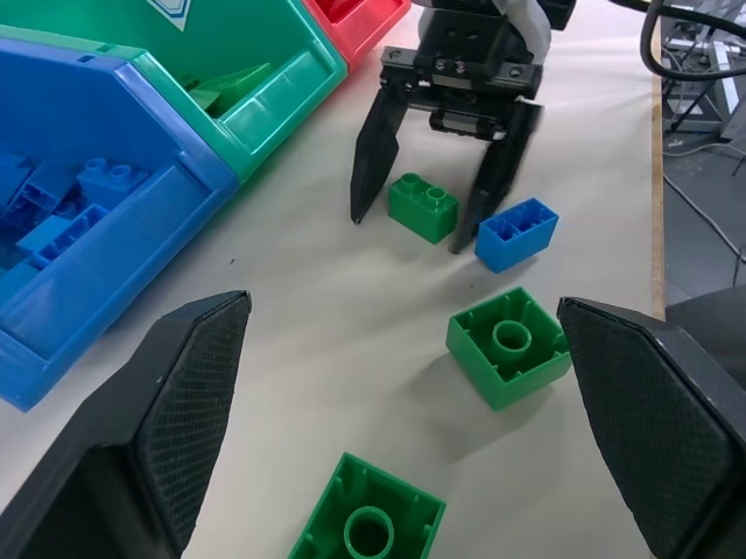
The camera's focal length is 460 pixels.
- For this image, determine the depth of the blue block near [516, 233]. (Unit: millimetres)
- The camera is 197 millimetres from the blue block near [516, 233].
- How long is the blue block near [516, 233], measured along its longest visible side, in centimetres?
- It's about 3.8 centimetres long.
